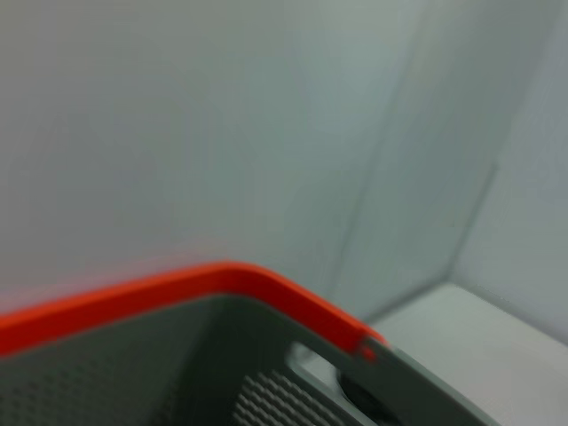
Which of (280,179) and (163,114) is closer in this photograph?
(163,114)

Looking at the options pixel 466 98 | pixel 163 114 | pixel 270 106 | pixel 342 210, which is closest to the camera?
pixel 163 114

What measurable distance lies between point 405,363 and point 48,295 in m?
0.23

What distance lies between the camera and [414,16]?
488 millimetres

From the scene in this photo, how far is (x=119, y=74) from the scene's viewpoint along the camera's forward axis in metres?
0.30

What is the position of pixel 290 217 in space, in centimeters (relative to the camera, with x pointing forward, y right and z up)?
(49.1, 1.2, -0.1)

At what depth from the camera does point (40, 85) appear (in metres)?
0.27

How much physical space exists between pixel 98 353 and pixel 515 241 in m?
0.70

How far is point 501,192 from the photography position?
852 millimetres

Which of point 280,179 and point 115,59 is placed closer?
point 115,59

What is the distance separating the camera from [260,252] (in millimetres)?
480

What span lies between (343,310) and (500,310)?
1.123 feet

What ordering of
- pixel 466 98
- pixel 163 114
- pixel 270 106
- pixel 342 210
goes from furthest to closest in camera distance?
pixel 466 98 > pixel 342 210 > pixel 270 106 > pixel 163 114

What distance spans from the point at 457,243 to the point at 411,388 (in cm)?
57.8

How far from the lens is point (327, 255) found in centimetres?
57.7

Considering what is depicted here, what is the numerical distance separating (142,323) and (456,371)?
1.536 feet

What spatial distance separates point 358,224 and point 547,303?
1.390ft

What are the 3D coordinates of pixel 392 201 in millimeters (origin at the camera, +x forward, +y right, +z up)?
(634, 134, 18)

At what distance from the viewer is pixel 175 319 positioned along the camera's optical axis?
401 mm

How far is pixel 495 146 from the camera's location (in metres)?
0.80

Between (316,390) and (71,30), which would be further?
(316,390)

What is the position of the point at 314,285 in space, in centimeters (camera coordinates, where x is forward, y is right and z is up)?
(58.7, 4.0, -7.5)

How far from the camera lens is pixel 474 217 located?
883mm
